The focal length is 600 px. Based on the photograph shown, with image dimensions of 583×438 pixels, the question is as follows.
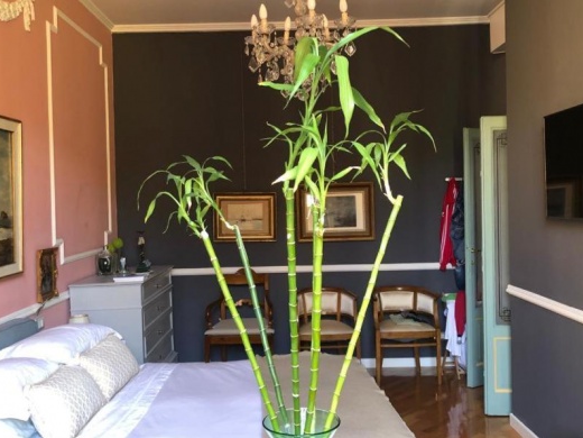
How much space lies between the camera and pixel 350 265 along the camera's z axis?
18.1 ft

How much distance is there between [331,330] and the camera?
193 inches

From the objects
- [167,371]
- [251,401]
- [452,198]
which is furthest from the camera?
[452,198]

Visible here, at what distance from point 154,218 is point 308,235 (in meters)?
1.42

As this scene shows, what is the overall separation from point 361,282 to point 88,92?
289cm

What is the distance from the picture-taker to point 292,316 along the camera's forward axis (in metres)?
1.26

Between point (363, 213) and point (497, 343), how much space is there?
1700 millimetres

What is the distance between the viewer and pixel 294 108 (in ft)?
18.0

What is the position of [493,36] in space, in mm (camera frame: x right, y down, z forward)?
(1751, -1577, 5206)

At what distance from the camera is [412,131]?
551 centimetres

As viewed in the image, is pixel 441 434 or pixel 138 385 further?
pixel 441 434

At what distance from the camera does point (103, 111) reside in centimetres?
511

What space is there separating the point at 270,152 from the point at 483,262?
217 centimetres

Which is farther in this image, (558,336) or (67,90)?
(67,90)

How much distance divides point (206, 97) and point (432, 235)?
2429 mm

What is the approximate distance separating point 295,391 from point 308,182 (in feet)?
1.50

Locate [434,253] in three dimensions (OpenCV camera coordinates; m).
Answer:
(1.31, 0.31, 5.53)

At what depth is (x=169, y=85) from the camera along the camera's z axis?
5460 millimetres

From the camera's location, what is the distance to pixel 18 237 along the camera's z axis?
327 centimetres

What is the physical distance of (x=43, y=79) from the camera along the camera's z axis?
3.74 m

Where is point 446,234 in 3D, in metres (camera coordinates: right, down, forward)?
(1.38, 0.14, 5.36)

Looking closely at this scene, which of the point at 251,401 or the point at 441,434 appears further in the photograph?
the point at 441,434

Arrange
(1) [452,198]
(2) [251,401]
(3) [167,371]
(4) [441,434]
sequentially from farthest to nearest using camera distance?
(1) [452,198] > (4) [441,434] > (3) [167,371] > (2) [251,401]
